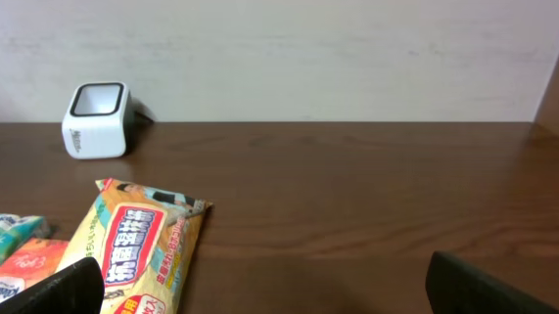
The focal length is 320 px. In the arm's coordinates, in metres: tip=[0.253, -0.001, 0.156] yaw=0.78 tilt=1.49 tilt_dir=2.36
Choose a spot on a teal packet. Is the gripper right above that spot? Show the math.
Teal packet: at (11, 229)
Where the gripper would land: below the image
Offset right in the image ≈ -0.242 m
Offset up in the image ≈ 0.166 m
Image right, in the arm's axes = (cos(yaw), sin(yaw)) = (cos(0.78), sin(0.78)) = (0.711, 0.703)
Image up, in the arm's axes = (-sin(yaw), cos(yaw)) = (-0.703, 0.711)
Move = offset right × image right + offset up × image up = -0.242 × (0.711, 0.703) + 0.166 × (-0.703, 0.711) = (-0.289, -0.052) m
Target = tip + move = (0.253, -0.001) + (-0.289, -0.052) = (-0.036, -0.053) m
Length of the move = √((-0.289)² + (-0.052)²) = 0.294 m
Lined up (within 0.02 m)? 0.294 ≥ 0.02, so no
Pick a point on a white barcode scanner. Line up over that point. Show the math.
White barcode scanner: at (98, 121)
Where the gripper would land: below the image
Offset right in the image ≈ -0.240 m
Offset up in the image ≈ 0.366 m
Image right, in the arm's axes = (cos(yaw), sin(yaw)) = (cos(0.78), sin(0.78)) = (0.711, 0.703)
Image up, in the arm's axes = (-sin(yaw), cos(yaw)) = (-0.703, 0.711)
Move = offset right × image right + offset up × image up = -0.240 × (0.711, 0.703) + 0.366 × (-0.703, 0.711) = (-0.428, 0.092) m
Target = tip + move = (0.253, -0.001) + (-0.428, 0.092) = (-0.175, 0.091) m
Length of the move = √((-0.428)² + 0.092²) = 0.438 m
Lined up already (within 0.02 m)? 0.438 ≥ 0.02, so no
